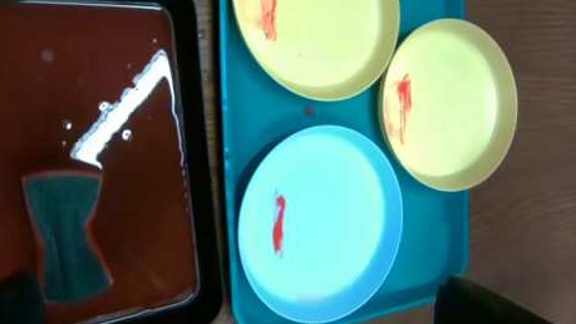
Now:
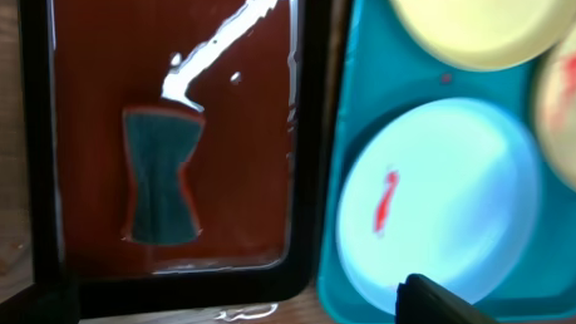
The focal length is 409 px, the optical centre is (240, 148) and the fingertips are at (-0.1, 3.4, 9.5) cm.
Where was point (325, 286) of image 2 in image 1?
[240, 312]
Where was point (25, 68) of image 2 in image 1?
out of view
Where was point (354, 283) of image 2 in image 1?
[267, 303]
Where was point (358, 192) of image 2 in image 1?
[253, 219]
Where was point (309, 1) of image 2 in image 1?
[180, 62]
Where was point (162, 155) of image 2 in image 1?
[65, 213]
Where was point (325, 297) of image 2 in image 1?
[242, 321]
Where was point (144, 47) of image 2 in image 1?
[36, 116]
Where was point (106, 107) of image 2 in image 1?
[4, 177]
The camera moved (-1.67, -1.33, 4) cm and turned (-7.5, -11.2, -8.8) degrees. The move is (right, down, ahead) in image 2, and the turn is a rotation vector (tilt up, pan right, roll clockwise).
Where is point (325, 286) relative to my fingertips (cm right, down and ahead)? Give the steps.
Match in image 1: (240, 312)
Lens distortion: small
With the camera's turn undone = (240, 312) rotated by (7.5, 11.2, 8.8) degrees = (298, 259)
Parallax in x = 298 - 325 = -27 px
Pixels from centre = 298 - 240 = 58 px
Depth = (focal length × move right - pixels from centre × move ahead) / parallax = (409 × (-1.67) - 58 × 4) / (-27) = (-683.03 - 232) / (-27) = -915.03 / (-27) = 33.9 cm
Right of the camera ≈ 7.1 cm
Down from the camera ≈ 11.6 cm
From the fingertips = (right, down, depth) - fingertips = (7.1, 11.6, 33.9) - (-0.1, 3.4, 9.5) = (7.2, 8.2, 24.4) cm
Between the fingers? no
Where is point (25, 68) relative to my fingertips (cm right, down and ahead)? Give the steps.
Match in image 1: out of view, so can't triangulate
Depth ≈ 26.2 cm
Right of the camera = (x - centre x) × depth / focal length = (25 - 240) × 26.2 / 409 = -13.8 cm
Down from the camera = (y - centre y) × depth / focal length = (68 - 148) × 26.2 / 409 = -5.1 cm
From the fingertips = (right, down, depth) - fingertips = (-13.8, -5.1, 26.2) - (-0.1, 3.4, 9.5) = (-13.7, -8.5, 16.7) cm
Between the fingers? no
